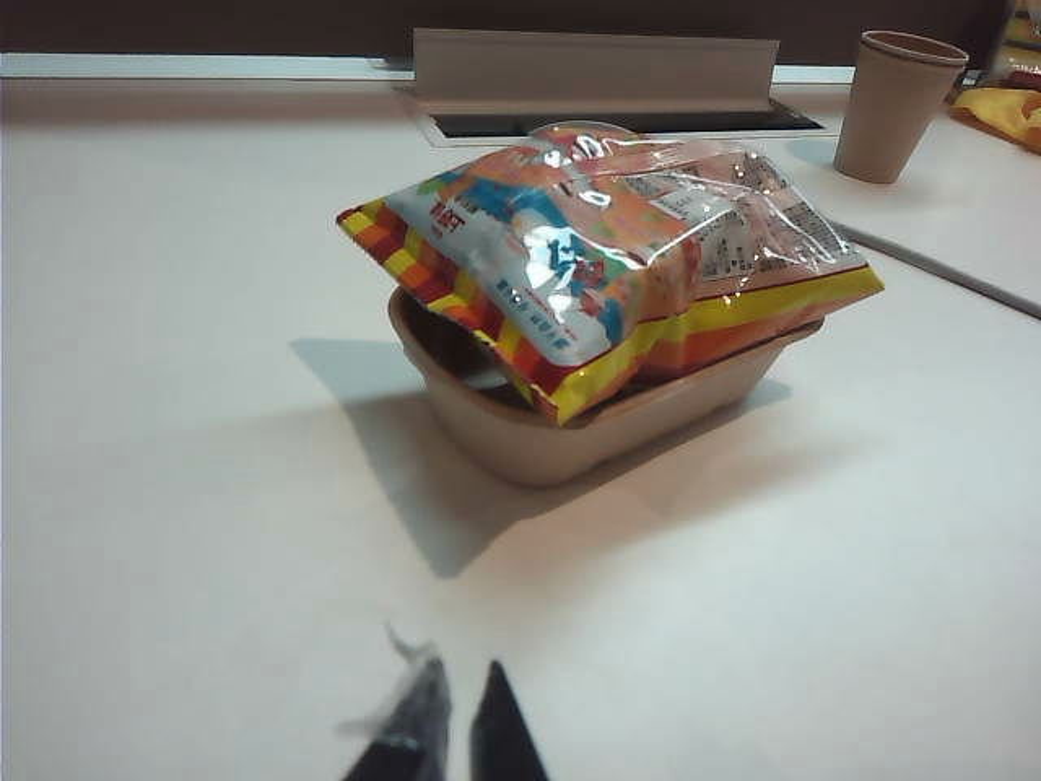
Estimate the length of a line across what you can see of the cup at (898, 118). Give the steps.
Actual size ≈ 11.4 cm
Opposite edges: (884, 183), (916, 37)
Apparent size = sqrt((916 - 884)^2 + (183 - 37)^2) = 149 px
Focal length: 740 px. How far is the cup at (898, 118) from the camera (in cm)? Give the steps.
Distance from the camera = focal length * actual size / apparent size = 740 * 11.4 / 149 = 56.6 cm
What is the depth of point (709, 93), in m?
0.739
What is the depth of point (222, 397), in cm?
30.8
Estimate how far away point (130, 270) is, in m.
0.374
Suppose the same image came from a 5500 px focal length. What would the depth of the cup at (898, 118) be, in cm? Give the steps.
Distance from the camera = focal length * actual size / apparent size = 5500 * 11.4 / 149 = 420.8 cm
